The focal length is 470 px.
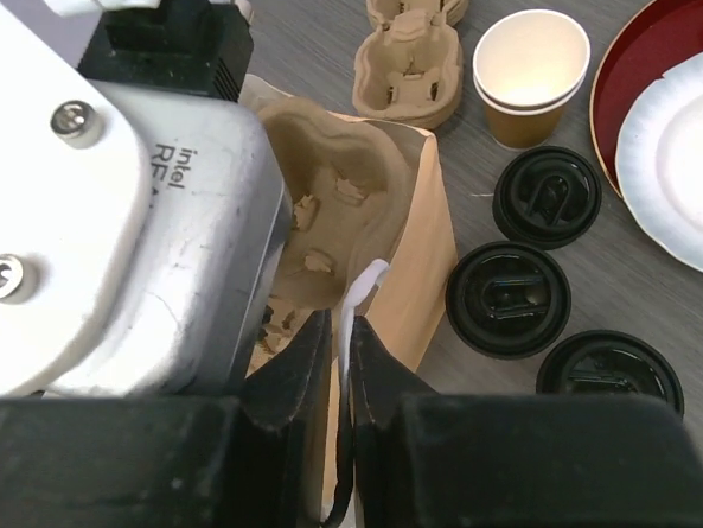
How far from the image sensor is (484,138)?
47.8cm

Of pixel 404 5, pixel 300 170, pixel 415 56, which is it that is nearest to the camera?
pixel 300 170

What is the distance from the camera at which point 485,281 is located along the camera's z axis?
0.34m

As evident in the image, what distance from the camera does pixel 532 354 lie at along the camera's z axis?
33.0 centimetres

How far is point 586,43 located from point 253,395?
15.62 inches

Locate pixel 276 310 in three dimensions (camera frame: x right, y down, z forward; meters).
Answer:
(-0.037, 0.023, 0.231)

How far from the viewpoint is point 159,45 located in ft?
0.20

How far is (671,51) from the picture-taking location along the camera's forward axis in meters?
0.45

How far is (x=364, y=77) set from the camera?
0.46 meters

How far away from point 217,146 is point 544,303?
12.21 inches

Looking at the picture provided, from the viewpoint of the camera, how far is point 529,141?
1.448 ft

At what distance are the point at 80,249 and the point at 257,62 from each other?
1.963 ft

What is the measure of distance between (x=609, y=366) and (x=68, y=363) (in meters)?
0.33

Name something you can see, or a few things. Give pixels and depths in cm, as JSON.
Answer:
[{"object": "spare carrier", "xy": [415, 29], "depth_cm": 45.8}, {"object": "red tray", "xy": [652, 40], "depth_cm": 45.3}, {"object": "unlidded tan cup", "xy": [531, 70], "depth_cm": 37.1}, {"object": "white plate", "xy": [682, 153], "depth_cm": 40.1}]

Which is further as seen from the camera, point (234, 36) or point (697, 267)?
point (697, 267)

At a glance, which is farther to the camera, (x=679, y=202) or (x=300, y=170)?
(x=679, y=202)

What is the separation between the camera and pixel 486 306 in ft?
1.10

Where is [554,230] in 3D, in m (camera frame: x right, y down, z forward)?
(0.172, -0.028, 0.396)
